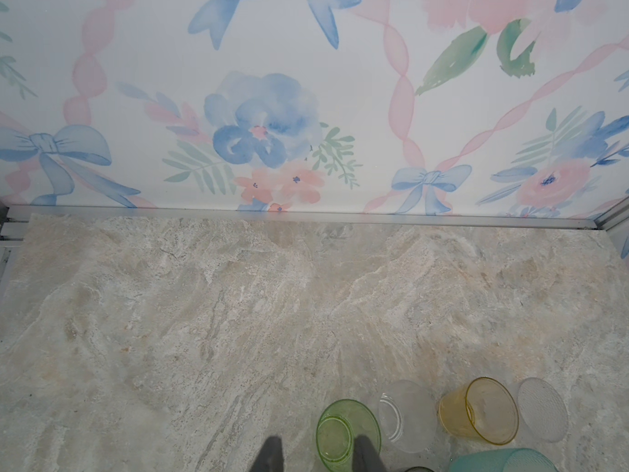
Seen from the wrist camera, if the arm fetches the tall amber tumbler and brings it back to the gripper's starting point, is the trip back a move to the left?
yes
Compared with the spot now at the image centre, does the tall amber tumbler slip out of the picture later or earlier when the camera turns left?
earlier
